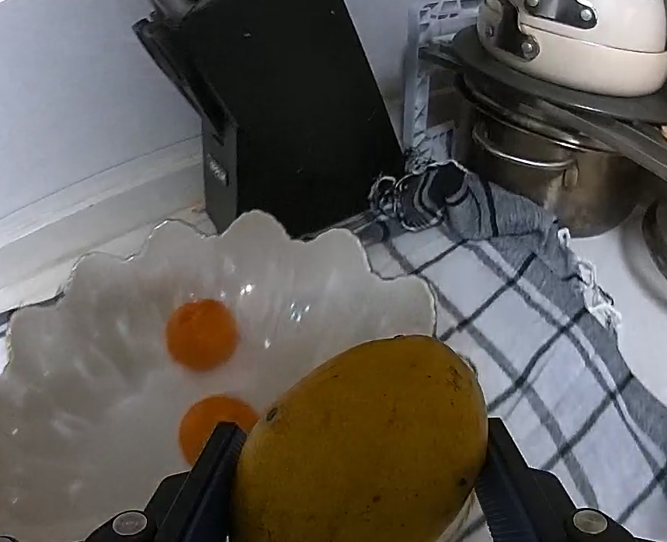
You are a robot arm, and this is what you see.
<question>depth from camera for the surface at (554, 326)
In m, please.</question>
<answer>Estimated at 0.309 metres.</answer>
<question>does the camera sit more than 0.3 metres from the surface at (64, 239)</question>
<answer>yes</answer>
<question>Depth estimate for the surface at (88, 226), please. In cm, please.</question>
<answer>I'd say 40.5 centimetres.</answer>
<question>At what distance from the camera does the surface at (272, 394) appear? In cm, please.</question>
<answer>Close to 28.6 centimetres.</answer>
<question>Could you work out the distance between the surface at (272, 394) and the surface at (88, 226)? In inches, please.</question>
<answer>10.0 inches</answer>
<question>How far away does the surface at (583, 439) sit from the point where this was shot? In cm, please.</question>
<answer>Looks like 24.7 centimetres.</answer>
